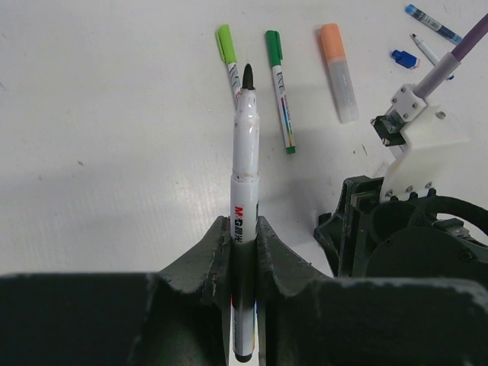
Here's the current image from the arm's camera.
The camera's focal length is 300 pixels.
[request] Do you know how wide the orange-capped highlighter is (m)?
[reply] 0.022 meters
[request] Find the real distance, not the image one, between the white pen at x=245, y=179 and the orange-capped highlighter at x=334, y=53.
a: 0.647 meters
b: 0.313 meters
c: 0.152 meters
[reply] b
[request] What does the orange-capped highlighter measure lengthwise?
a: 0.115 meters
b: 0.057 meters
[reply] a
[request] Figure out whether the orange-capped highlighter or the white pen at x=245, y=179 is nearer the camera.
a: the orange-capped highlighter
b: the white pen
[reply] b
